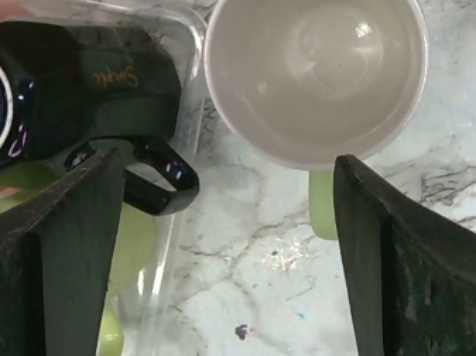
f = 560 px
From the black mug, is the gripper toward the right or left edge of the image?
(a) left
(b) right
b

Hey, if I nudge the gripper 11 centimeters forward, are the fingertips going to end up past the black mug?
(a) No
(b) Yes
b

